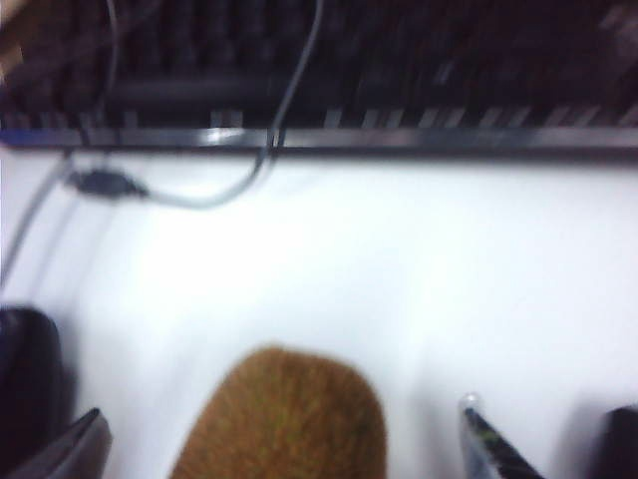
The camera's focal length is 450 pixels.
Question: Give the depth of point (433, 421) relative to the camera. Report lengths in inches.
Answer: Approx. 5.6in

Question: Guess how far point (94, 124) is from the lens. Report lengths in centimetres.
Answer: Approx. 22.0cm

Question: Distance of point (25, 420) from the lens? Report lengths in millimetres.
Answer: Approx. 138mm

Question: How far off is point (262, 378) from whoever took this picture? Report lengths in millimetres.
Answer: Approx. 108mm

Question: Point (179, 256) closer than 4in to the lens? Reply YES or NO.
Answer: NO

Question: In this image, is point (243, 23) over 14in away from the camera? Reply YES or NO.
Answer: NO

